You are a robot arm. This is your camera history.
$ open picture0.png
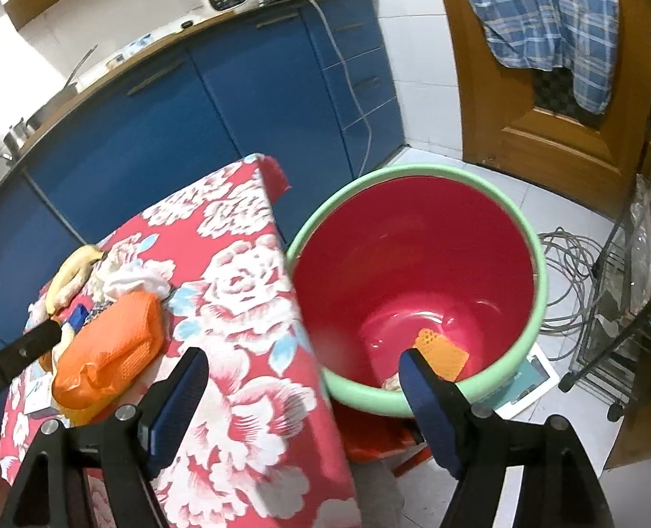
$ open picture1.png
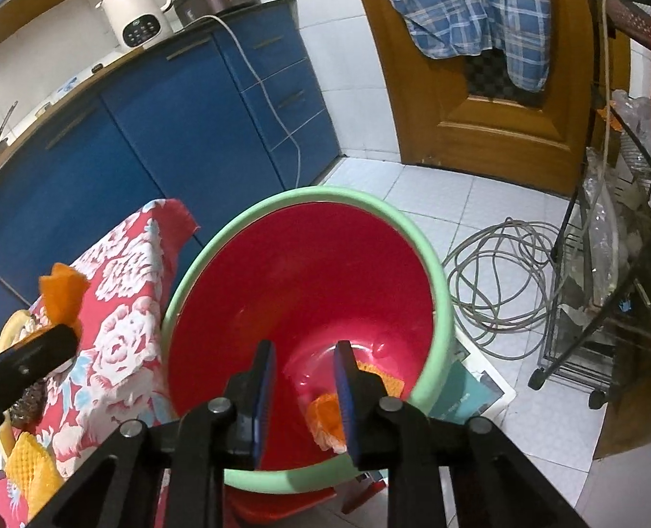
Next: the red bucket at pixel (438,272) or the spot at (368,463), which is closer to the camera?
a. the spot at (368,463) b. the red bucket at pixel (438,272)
a.
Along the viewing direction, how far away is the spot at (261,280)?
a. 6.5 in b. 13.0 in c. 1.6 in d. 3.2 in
b.
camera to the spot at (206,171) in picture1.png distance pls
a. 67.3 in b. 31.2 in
b.
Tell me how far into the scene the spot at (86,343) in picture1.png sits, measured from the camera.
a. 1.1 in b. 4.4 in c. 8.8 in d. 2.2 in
c.
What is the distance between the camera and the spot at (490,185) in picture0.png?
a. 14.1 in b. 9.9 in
b.
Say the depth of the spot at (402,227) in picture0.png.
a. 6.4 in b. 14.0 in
b.
